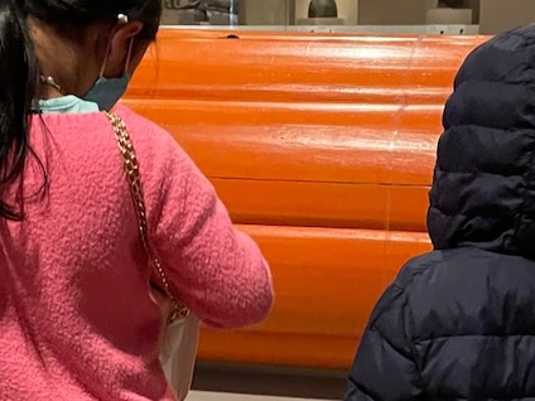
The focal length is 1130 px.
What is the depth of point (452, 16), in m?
4.29
